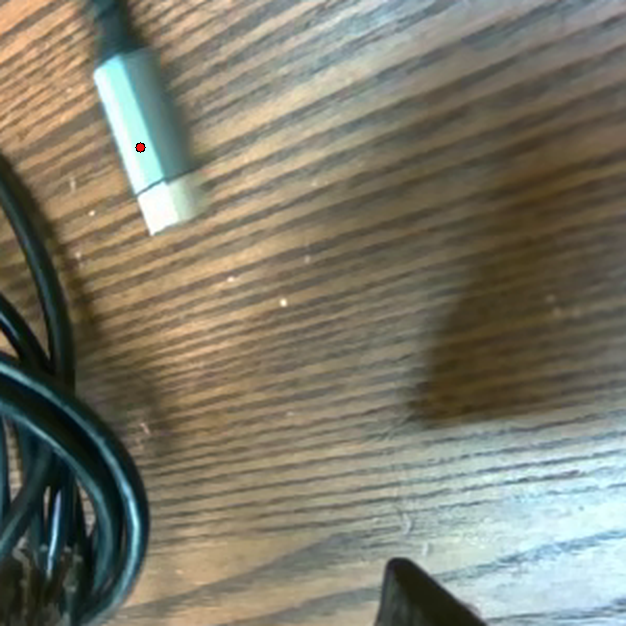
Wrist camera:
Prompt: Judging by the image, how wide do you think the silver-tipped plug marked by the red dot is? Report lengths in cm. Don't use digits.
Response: one centimetre

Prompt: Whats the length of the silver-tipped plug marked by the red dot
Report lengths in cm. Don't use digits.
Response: three centimetres

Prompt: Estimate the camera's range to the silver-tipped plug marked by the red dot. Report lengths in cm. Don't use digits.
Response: twelve centimetres

